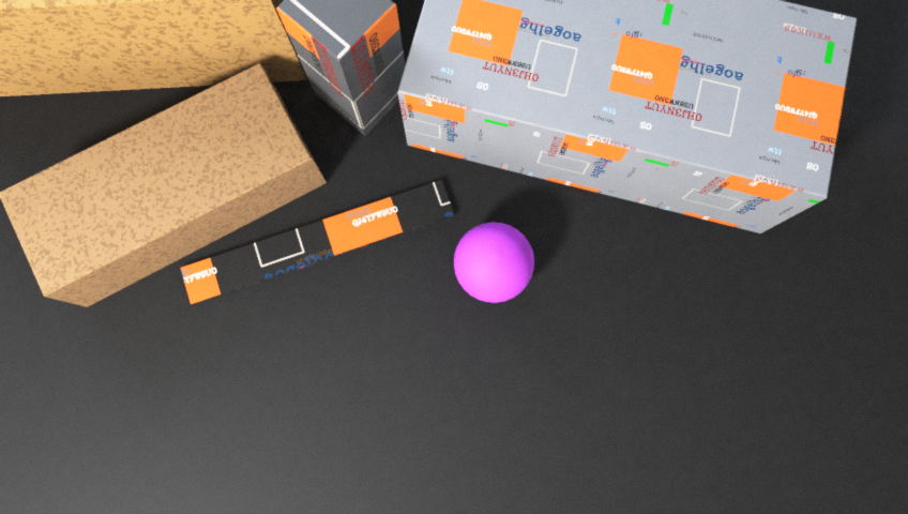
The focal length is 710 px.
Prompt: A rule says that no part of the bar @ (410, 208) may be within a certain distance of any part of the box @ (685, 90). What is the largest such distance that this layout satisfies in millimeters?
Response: About 16 mm

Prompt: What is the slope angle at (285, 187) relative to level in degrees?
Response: About 90 degrees

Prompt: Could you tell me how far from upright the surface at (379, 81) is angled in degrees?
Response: About 0 degrees

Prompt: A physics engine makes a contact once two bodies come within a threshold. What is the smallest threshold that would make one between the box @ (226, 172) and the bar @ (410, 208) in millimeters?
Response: About 6 mm

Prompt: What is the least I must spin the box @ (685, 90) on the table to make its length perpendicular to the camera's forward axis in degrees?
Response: About 15 degrees

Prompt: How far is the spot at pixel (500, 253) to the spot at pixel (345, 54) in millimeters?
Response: About 122 mm

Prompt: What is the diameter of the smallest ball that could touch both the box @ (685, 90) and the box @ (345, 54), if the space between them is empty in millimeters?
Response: About 8 mm

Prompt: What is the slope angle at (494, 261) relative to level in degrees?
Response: About 10 degrees

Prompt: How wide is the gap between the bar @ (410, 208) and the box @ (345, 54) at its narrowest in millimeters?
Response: About 41 mm

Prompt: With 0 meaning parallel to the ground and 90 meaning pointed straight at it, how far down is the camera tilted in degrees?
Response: About 79 degrees

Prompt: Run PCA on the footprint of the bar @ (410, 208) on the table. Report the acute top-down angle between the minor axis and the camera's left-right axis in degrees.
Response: About 71 degrees

